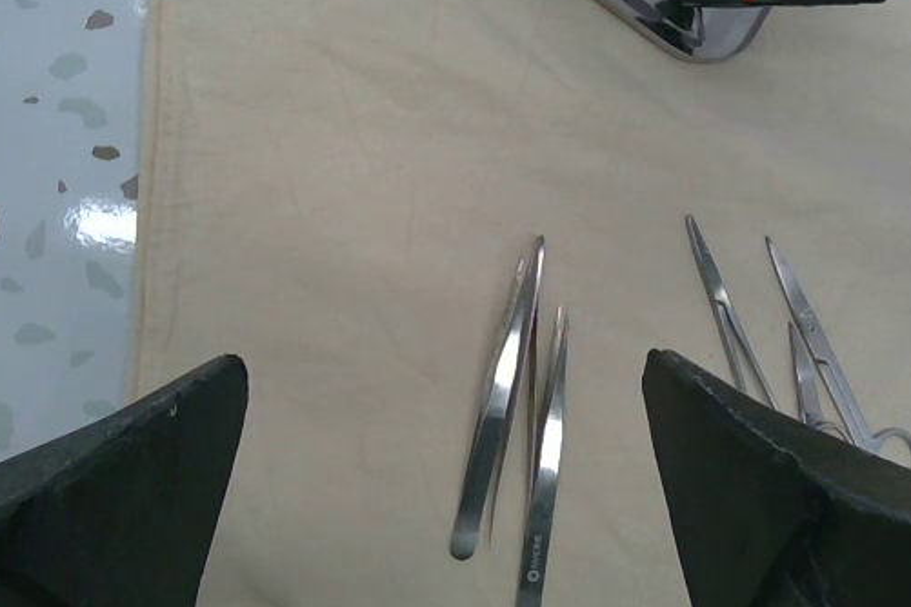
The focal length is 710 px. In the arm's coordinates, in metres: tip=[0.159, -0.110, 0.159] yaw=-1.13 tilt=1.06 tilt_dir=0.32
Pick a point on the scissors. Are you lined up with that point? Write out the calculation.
Scissors: at (882, 438)
Where the gripper would land if lowered vertically: (385, 388)
Error right in the image ~ 0.236 m
Error up in the image ~ -0.024 m
Image right, in the arm's axes = (cos(yaw), sin(yaw)) = (cos(-1.13), sin(-1.13)) = (0.427, -0.904)
Image up, in the arm's axes = (-sin(yaw), cos(yaw)) = (0.904, 0.427)
Move = error right * image right + error up * image up = 0.236 * (0.427, -0.904) + (-0.024) * (0.904, 0.427) = (0.079, -0.224) m
Target = tip + move = (0.159, -0.110) + (0.079, -0.224) = (0.238, -0.334) m
Length of the move = sqrt(0.079**2 + (-0.224)**2) = 0.238 m
Lined up (within 0.02 m)? 0.238 >= 0.02, so no
